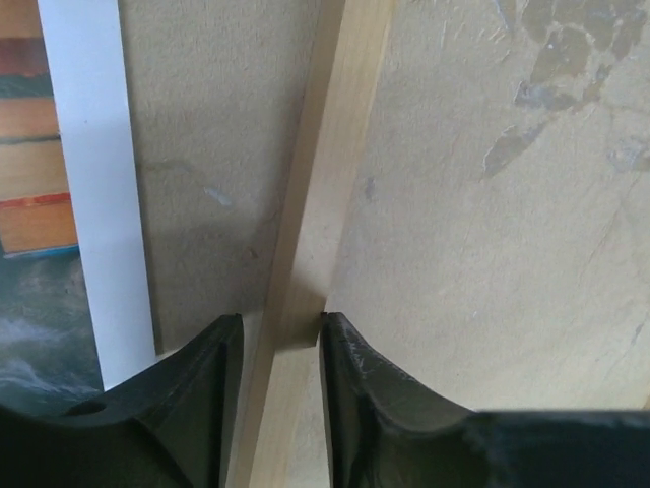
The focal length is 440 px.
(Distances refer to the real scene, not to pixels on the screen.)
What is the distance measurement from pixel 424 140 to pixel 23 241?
12.8cm

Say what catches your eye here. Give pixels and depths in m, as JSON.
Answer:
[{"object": "tan counter", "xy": [204, 153], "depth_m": 0.125}]

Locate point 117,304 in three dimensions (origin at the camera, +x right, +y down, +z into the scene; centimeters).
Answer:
(-6.2, 1.8, 12.6)

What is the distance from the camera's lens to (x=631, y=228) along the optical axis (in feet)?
0.773

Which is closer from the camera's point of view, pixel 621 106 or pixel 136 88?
pixel 136 88

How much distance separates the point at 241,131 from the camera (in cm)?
12.7

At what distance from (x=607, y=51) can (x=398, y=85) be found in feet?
0.329

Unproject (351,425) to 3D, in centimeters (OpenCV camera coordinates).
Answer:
(0.5, 3.5, 8.3)

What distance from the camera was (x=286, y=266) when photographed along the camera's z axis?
0.144 meters

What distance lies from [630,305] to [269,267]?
23.4cm

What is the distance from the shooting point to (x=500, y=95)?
0.165 m

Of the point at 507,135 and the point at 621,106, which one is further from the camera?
the point at 621,106

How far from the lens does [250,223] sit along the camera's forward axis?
13.9 cm

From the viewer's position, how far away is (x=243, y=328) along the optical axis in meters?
0.150

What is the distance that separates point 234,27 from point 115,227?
63 millimetres

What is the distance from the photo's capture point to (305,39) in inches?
4.95

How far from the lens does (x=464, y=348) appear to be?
212mm
